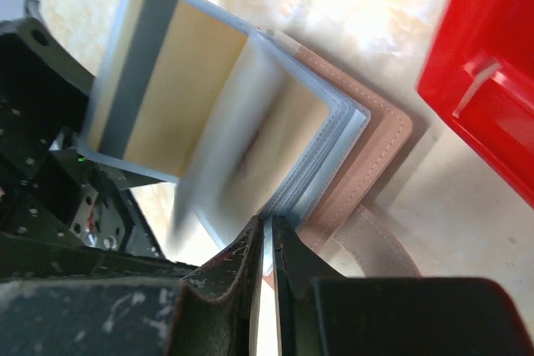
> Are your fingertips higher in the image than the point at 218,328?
yes
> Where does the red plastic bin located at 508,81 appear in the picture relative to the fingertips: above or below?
above
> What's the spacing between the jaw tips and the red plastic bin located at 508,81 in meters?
0.10
